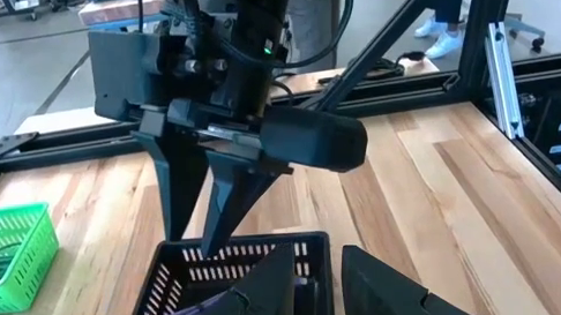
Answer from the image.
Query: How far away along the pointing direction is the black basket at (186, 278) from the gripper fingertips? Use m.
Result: ~0.221 m
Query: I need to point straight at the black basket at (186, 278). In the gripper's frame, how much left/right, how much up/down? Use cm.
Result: left 10.8 cm; down 13.9 cm
